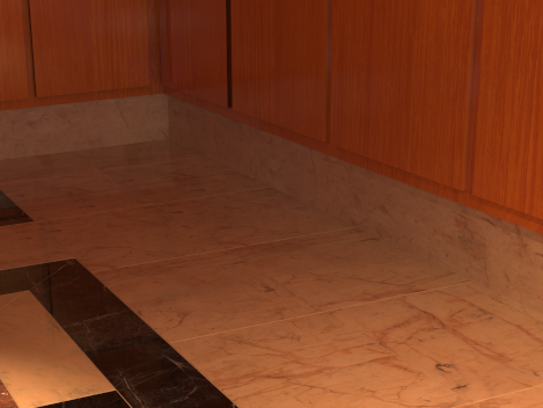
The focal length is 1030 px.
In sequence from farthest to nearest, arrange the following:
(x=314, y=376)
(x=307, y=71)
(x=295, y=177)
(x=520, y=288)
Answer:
(x=295, y=177)
(x=307, y=71)
(x=520, y=288)
(x=314, y=376)

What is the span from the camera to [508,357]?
8.93ft

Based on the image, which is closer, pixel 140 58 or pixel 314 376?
pixel 314 376

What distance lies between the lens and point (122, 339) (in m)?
2.82

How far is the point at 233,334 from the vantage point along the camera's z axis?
9.38 ft

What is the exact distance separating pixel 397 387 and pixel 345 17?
153 centimetres

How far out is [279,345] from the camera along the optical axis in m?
2.78

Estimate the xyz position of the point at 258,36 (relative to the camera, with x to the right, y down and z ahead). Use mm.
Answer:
(-55, -674, 4196)

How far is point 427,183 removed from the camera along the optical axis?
336cm

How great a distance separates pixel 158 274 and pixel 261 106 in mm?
1164

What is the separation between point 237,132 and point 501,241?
1739 mm

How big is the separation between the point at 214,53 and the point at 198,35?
7.1 inches

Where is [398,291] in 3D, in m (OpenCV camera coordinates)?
(0.39, 0.27, 3.18)

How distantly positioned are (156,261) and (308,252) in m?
0.52

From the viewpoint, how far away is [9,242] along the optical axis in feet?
12.0

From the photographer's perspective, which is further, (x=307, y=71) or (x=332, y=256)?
(x=307, y=71)

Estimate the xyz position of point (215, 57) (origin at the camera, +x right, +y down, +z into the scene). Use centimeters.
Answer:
(-25, -65, 457)

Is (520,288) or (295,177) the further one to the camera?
(295,177)

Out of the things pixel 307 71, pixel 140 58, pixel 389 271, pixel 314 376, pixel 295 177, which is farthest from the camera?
pixel 140 58

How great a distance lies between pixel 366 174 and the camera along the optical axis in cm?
373

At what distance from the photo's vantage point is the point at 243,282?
3.26 meters

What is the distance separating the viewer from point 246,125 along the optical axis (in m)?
4.52

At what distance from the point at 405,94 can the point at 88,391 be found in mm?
1477
